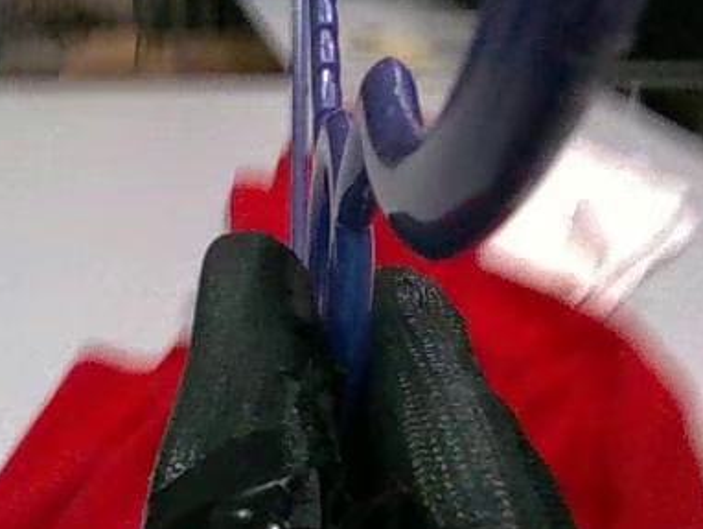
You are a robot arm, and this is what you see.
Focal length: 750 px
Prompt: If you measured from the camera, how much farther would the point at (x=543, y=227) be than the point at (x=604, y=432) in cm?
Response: 17.6

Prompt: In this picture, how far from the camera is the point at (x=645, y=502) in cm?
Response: 27.2

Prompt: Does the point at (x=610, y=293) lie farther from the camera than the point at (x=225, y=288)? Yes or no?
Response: yes

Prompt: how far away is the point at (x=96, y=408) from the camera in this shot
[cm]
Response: 29.2

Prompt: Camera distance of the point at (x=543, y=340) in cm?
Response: 33.7

